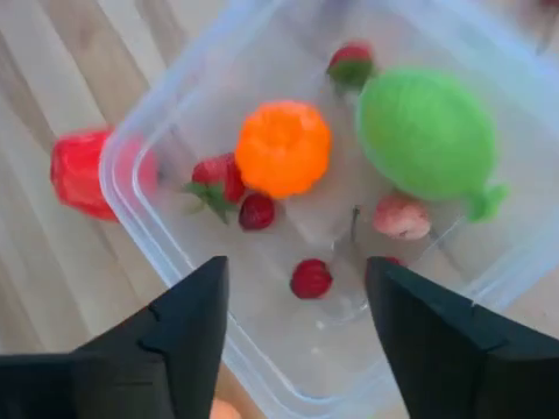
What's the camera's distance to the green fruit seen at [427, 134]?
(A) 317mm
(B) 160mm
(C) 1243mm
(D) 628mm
B
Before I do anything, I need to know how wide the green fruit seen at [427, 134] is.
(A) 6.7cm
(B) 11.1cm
A
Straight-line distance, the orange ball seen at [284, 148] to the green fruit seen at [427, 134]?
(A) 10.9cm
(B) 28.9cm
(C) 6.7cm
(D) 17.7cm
C
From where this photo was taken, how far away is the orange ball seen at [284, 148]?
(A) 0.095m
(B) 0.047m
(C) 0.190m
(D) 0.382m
C
